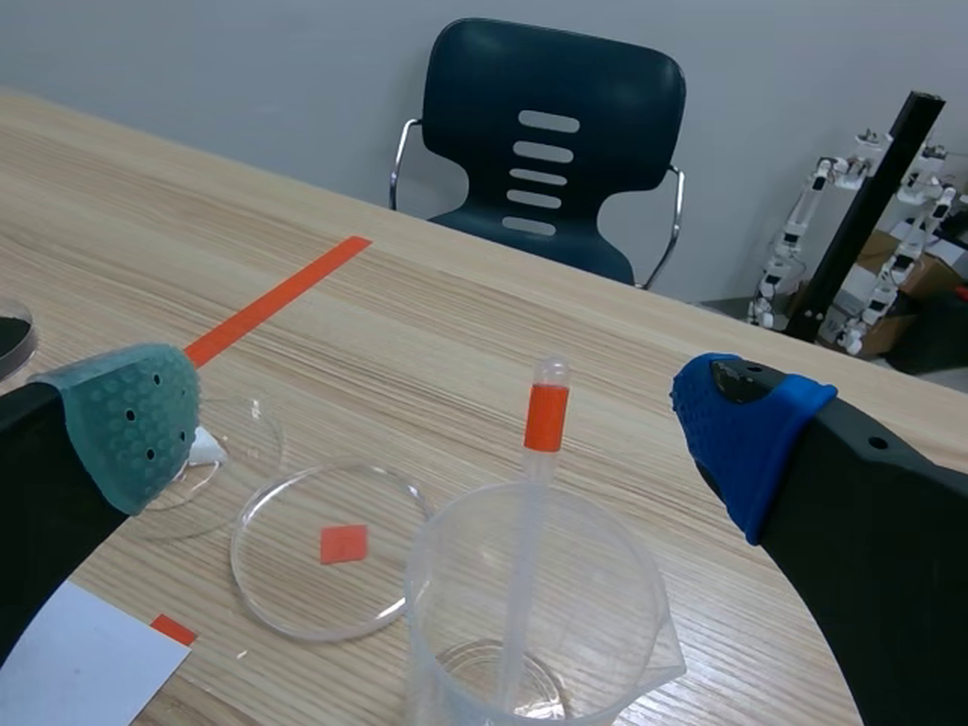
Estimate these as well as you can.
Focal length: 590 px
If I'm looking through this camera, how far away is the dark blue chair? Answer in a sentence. Relative to the camera, the dark blue chair sits at a depth of 108.9 cm.
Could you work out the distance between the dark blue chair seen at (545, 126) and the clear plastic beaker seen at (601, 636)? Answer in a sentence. The straight-line distance between the dark blue chair seen at (545, 126) and the clear plastic beaker seen at (601, 636) is 102.4 cm.
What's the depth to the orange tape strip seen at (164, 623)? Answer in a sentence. The orange tape strip seen at (164, 623) is at a depth of 23.5 cm.
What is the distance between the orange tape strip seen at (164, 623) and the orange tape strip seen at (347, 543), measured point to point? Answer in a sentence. The distance separating the orange tape strip seen at (164, 623) and the orange tape strip seen at (347, 543) is roughly 7.8 cm.
